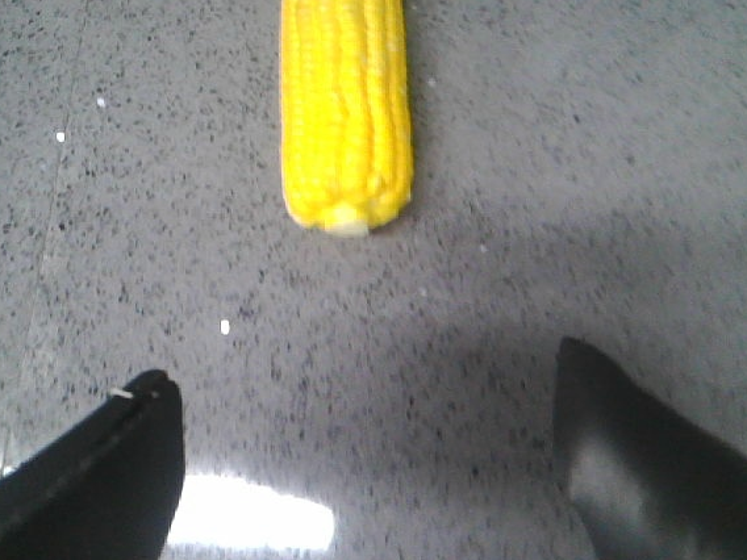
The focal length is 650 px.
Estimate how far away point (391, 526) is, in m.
0.240
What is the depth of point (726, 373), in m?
0.254
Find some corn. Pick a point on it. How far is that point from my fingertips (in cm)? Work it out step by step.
Where the fingertips would meet: pixel (376, 413), depth ≈ 11.7 cm
Corn: pixel (347, 159), depth ≈ 22.4 cm
Forward = object depth - fingertip depth = 22.4 - 11.7 = 10.7 cm
Right of the fingertips ≈ -0.7 cm
Down from the fingertips ≈ -5.8 cm
Total distance = √(forward² + right² + down²) = √(10.7² + (-0.7)² + (-5.8)²) = 12.2 cm
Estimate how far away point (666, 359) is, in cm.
25.5
